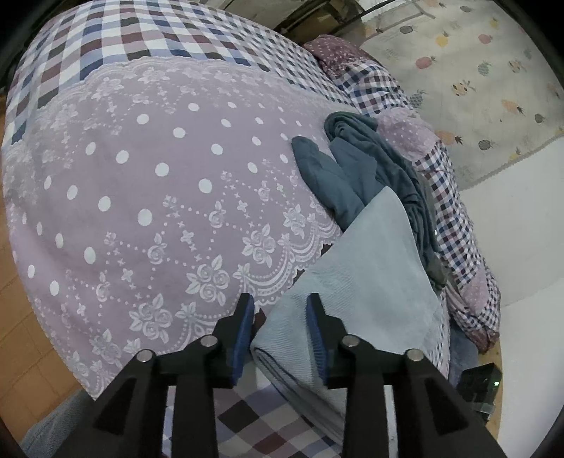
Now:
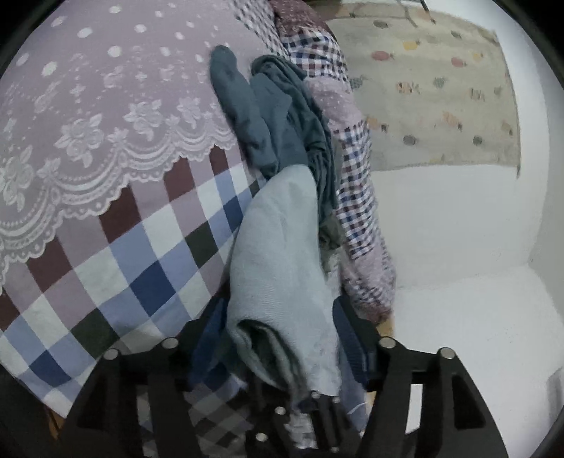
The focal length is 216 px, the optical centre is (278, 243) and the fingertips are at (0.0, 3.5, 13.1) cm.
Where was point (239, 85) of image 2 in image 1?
[327, 171]
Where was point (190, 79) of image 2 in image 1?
[285, 187]
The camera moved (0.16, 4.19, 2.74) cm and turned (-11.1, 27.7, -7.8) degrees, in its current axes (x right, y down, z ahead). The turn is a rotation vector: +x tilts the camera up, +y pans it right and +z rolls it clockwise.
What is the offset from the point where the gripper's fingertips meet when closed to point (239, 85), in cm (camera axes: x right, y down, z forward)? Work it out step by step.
Same point in image 1: (327, 171)
Lens distortion: too large to triangulate
Estimated depth ≈ 16.5 cm
Right of the camera ≈ -3.8 cm
Down from the camera ≈ -15.3 cm
From the fingertips = (right, down, depth) − fingertips = (-3.8, -15.3, 16.5) − (0.0, 3.5, 13.1) = (-3.8, -18.8, 3.4) cm
If I closed now, would that point be between the fingertips? no
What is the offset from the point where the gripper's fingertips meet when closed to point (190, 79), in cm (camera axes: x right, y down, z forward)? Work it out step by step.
Same point in image 1: (285, 187)
Lens distortion: too large to triangulate
Estimated depth ≈ 11.6 cm
Right of the camera ≈ -6.5 cm
Down from the camera ≈ -12.1 cm
From the fingertips = (right, down, depth) − fingertips = (-6.5, -12.1, 11.6) − (0.0, 3.5, 13.1) = (-6.5, -15.6, -1.5) cm
If I closed now, would that point be between the fingertips? no
